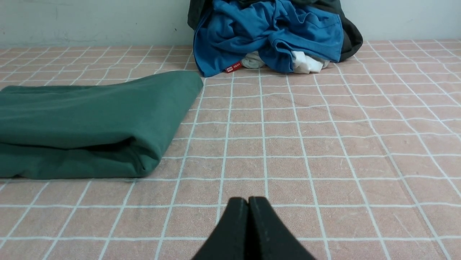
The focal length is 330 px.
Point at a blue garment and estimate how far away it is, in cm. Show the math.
Location: (274, 28)
Endpoints: (194, 39), (343, 32)
Size in the image = sqrt((343 - 194)^2 + (39 - 32)^2) = 149 px
True size ≈ 27.1 cm
Depth = focal length * true size / size in the image = 330 * 27.1 / 149 = 60.0 cm
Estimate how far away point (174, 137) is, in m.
0.440
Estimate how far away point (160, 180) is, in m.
0.369
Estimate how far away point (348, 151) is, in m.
0.401
